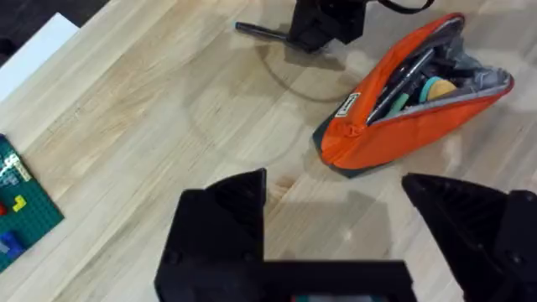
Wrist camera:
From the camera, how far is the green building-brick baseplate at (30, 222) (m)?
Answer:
0.397 m
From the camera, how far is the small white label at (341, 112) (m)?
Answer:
0.373 m
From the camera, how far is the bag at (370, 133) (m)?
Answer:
0.324 m
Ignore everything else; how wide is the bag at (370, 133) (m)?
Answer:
0.108 m
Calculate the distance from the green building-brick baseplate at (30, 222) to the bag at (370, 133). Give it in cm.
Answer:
43.7 cm
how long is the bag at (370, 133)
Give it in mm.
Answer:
227 mm
